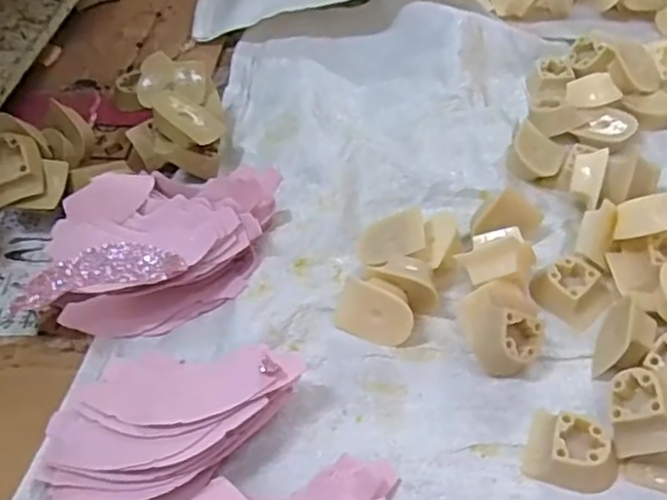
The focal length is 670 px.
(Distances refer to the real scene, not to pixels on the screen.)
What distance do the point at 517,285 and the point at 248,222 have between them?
0.180m

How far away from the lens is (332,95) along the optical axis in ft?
1.971

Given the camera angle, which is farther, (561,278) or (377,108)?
(377,108)

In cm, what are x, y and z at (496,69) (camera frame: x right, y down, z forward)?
(14.7, -16.3, 60.5)

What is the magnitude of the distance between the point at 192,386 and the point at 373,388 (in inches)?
4.35

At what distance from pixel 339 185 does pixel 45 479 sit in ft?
0.904

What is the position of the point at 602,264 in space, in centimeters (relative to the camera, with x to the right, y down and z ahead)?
(17.9, 1.0, 44.5)

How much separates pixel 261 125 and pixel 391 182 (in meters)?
0.132

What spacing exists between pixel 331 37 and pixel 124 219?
0.325 m

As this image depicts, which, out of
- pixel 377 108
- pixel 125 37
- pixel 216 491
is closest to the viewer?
pixel 216 491

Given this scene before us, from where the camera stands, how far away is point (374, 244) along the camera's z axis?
45.0cm

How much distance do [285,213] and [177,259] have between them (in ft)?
0.301

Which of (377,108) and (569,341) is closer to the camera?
(569,341)

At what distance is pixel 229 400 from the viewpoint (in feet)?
1.224

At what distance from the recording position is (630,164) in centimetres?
45.8

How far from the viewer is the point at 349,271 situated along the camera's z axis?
481 mm

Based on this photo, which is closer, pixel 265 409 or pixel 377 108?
pixel 265 409

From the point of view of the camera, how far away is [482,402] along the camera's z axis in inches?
15.93

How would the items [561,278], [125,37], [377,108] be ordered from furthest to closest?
[125,37]
[377,108]
[561,278]

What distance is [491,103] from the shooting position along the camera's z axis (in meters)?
0.581

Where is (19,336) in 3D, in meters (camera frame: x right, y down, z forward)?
(-0.210, 0.058, 0.448)

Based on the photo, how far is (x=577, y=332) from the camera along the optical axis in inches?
17.07

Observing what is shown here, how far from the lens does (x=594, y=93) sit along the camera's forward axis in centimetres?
55.7
